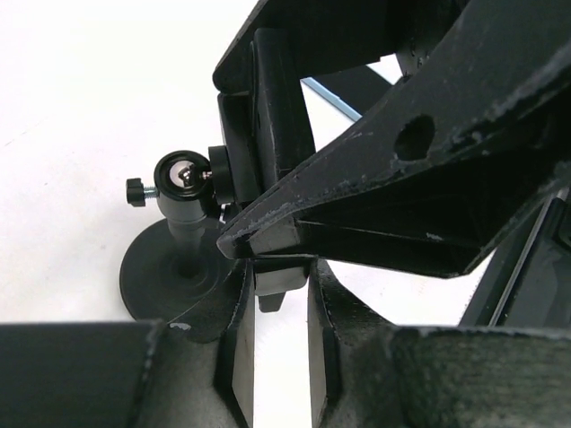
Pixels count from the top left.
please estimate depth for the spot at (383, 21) 137 mm
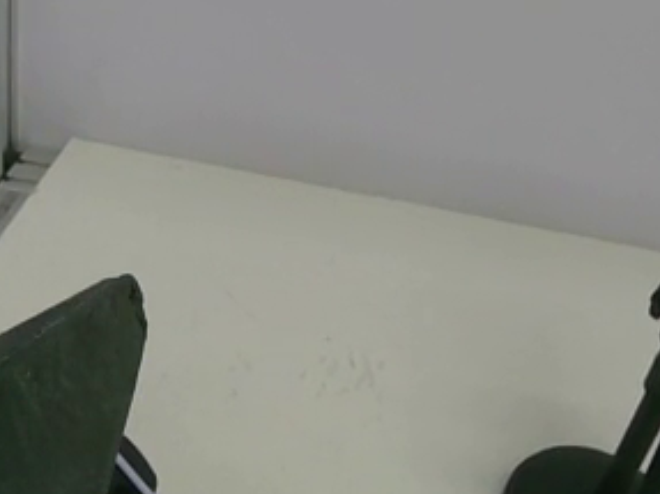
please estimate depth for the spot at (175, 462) 526 mm
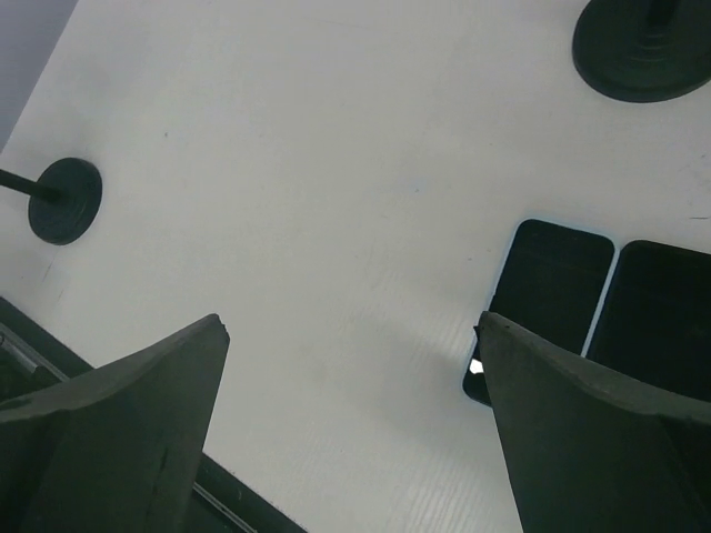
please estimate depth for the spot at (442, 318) 350 mm
